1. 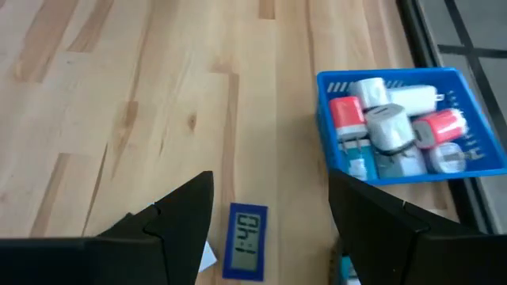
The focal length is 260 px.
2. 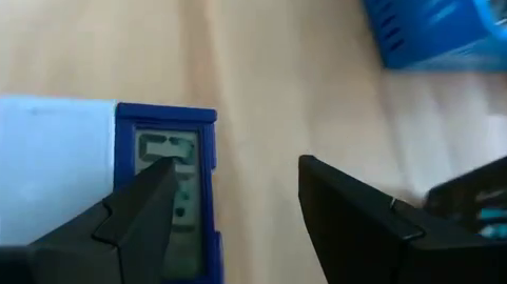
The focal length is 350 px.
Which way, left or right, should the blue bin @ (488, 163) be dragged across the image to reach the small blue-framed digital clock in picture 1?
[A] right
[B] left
[B] left
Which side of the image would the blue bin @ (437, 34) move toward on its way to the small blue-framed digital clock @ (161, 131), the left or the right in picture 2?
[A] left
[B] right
[A] left
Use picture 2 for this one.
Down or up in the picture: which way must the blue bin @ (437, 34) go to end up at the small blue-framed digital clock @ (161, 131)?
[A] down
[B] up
[A] down
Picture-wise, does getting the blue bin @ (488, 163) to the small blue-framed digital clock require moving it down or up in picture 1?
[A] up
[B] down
[B] down
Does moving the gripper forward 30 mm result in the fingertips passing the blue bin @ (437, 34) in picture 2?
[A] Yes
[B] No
[B] No
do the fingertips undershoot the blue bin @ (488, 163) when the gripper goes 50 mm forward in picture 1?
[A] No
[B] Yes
[B] Yes
